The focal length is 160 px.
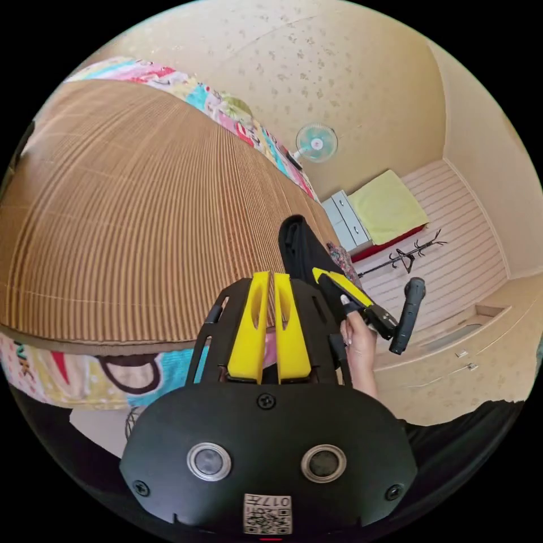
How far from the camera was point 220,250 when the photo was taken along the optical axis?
0.975 feet

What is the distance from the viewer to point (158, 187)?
0.731 feet

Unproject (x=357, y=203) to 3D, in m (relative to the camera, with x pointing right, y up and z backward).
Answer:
(1.312, 1.157, -2.119)

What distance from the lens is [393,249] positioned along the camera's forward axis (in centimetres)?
202.1

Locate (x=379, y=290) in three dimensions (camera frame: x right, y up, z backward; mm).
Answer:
(1685, -202, -2207)

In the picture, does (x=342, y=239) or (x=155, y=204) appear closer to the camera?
(x=155, y=204)

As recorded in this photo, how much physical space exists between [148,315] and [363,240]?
7.668 feet

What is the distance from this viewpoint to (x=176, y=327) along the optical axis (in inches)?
7.07

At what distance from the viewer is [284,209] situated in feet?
2.095

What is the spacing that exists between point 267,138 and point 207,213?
1296 mm

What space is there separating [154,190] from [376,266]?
270.0 centimetres

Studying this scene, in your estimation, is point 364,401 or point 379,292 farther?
point 379,292

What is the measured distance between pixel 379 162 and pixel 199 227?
109.28 inches

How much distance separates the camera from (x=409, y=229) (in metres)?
1.678

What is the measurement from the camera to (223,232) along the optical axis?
321 millimetres

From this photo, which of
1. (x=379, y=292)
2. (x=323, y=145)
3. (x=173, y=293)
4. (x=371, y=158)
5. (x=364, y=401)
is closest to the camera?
(x=364, y=401)

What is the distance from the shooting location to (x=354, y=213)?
2.030 m

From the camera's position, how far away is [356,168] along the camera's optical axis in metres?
1.810

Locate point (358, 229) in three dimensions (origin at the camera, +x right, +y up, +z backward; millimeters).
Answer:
(1191, 679, -1993)

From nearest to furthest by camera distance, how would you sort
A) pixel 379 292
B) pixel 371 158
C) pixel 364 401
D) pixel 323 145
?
pixel 364 401 < pixel 323 145 < pixel 371 158 < pixel 379 292

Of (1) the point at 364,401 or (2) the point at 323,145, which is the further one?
(2) the point at 323,145

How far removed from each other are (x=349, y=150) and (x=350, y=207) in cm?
82.0

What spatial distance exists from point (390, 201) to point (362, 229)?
701mm
